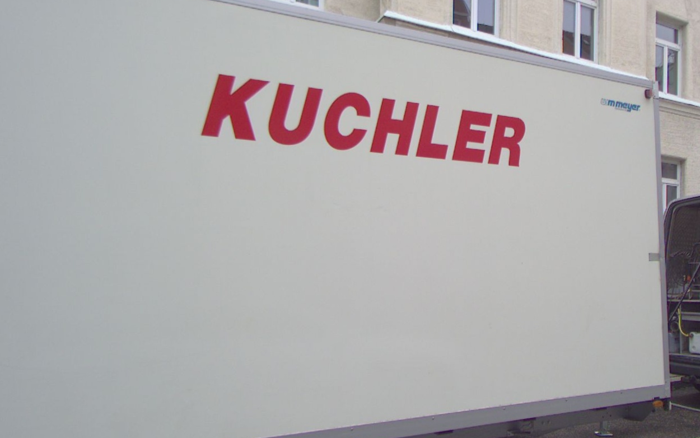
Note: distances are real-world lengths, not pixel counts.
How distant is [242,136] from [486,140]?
4.88 ft

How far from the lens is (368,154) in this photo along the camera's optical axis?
10.4 ft

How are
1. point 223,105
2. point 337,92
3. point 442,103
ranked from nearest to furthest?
point 223,105
point 337,92
point 442,103

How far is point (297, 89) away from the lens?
10.1 ft

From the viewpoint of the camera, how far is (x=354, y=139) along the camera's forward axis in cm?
314

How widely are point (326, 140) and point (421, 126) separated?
612 millimetres

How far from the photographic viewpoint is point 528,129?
3.56 meters

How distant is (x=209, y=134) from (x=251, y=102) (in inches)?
10.9

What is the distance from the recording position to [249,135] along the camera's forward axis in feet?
9.69

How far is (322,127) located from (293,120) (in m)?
0.16

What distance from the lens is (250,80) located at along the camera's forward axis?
3.00 metres

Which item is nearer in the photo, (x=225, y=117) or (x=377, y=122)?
(x=225, y=117)

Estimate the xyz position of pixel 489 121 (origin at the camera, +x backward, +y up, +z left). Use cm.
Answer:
(-347, 60, -89)

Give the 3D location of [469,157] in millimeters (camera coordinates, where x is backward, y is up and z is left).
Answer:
(-3381, 369, -737)

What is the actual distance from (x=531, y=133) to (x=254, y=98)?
5.81 feet

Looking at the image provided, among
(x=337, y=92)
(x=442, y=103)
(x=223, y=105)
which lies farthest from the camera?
(x=442, y=103)

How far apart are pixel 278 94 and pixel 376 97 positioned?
21.8 inches

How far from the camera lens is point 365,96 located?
10.5 feet

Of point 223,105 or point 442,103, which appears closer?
point 223,105

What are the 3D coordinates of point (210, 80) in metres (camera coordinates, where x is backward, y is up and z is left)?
(-2.92, 0.66, 0.68)

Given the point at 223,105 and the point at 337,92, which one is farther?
the point at 337,92

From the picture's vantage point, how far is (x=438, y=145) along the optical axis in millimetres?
3330

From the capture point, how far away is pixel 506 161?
347 cm
